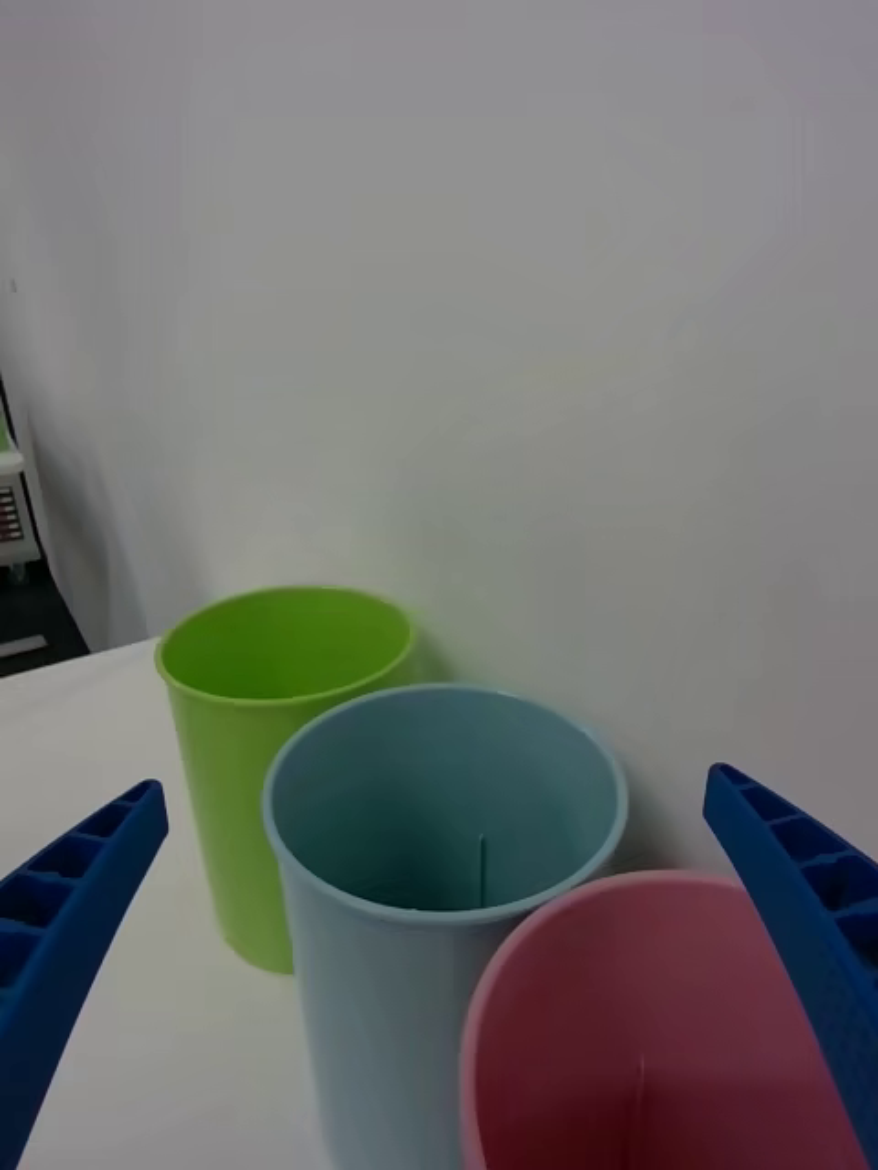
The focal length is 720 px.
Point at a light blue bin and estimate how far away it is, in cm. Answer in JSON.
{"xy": [397, 850], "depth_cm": 43.2}
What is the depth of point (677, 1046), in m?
0.28
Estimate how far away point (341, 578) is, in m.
0.62
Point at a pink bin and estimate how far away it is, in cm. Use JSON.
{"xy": [631, 1021], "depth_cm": 28.2}
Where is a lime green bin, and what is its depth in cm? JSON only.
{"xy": [233, 737], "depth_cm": 40.5}
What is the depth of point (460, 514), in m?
0.45
